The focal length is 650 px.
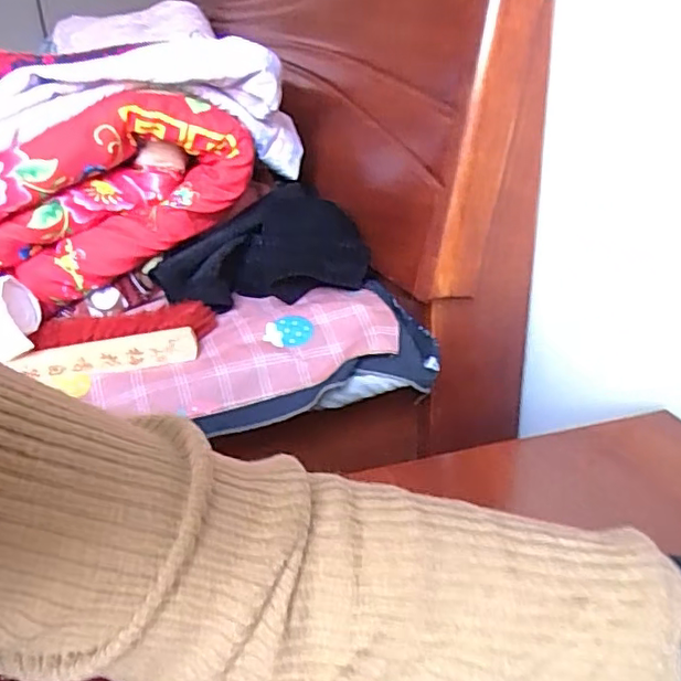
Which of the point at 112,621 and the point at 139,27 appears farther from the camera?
the point at 139,27

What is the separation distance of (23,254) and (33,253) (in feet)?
0.037

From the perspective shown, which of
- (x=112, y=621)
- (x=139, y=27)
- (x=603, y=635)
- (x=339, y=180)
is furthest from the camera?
(x=139, y=27)

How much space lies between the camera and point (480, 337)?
0.724 m

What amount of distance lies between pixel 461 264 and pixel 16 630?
1.800ft

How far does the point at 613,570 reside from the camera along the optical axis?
265 mm

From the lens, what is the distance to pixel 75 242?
0.716 metres

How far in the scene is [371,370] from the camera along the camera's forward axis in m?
0.658

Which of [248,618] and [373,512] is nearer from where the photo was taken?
[248,618]

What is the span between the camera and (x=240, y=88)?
2.549 feet

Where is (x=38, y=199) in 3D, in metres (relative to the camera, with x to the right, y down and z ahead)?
(-0.319, -0.149, 0.677)

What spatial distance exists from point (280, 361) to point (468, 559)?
425 mm

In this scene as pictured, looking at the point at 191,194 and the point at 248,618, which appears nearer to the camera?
the point at 248,618

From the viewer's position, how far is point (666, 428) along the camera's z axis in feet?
1.773

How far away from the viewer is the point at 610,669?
25.3cm

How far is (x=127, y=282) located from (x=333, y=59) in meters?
0.447

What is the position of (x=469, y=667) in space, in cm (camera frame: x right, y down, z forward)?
(4.9, 12.3, 24.8)

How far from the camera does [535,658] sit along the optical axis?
24.9 cm

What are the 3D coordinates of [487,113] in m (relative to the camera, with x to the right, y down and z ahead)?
(0.135, -0.210, 0.608)

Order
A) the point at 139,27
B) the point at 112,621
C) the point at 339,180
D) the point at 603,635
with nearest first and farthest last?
the point at 112,621 → the point at 603,635 → the point at 339,180 → the point at 139,27

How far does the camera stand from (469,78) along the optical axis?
1.966 feet

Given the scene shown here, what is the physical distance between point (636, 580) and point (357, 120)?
68.3cm

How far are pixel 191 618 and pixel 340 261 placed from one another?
56.3cm
